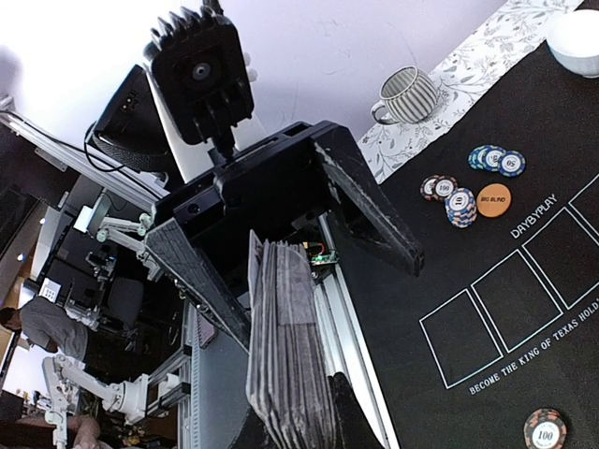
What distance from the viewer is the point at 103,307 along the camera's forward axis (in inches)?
115.23

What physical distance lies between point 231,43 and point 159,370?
3.199 ft

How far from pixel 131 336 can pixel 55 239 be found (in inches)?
69.40

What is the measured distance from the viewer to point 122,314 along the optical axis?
1894 mm

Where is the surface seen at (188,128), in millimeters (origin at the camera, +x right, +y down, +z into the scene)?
(-45, -38, 119)

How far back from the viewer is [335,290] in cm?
50.4

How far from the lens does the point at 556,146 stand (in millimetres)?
311

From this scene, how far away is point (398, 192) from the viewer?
49.8cm

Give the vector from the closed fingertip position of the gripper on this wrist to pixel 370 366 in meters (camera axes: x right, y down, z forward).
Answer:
(0.089, 0.136, 0.291)

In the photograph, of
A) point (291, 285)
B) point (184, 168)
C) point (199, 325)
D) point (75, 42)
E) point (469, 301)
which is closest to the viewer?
point (291, 285)

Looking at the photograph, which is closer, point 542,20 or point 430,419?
point 430,419

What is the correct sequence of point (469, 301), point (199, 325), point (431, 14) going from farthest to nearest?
point (199, 325) > point (431, 14) > point (469, 301)

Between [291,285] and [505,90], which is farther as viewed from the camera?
[505,90]

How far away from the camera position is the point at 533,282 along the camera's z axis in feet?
0.904

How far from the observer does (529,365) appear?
0.782 feet

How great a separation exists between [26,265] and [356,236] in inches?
191.93

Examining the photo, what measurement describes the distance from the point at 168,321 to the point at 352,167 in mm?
2680

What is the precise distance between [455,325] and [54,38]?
85.6 centimetres

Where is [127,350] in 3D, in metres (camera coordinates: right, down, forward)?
(-1.921, 1.413, 2.989)

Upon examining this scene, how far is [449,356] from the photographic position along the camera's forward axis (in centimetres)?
31.1

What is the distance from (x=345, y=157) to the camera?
0.466 feet

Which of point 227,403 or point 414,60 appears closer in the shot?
point 227,403

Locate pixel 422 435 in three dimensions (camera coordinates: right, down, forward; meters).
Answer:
(0.134, 0.235, 0.281)

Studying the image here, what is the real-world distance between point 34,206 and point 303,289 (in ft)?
17.784

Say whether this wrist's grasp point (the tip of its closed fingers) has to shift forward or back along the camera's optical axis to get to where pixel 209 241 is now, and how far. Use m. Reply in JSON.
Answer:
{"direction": "forward", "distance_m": 0.058}

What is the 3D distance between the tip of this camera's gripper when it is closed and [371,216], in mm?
71

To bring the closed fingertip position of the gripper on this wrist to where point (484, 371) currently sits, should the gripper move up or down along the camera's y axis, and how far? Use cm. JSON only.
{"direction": "down", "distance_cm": 10.4}
